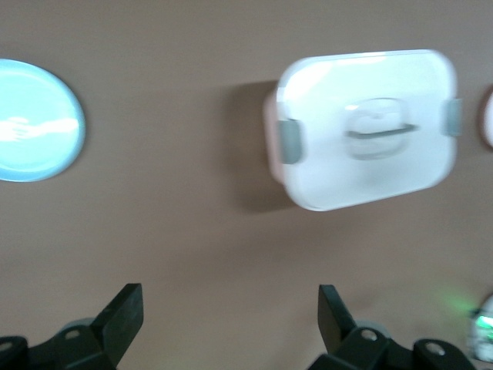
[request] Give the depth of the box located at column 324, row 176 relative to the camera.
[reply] approx. 47.5 centimeters
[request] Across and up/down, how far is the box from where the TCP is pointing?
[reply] right 13.0 centimeters, then up 5.3 centimeters
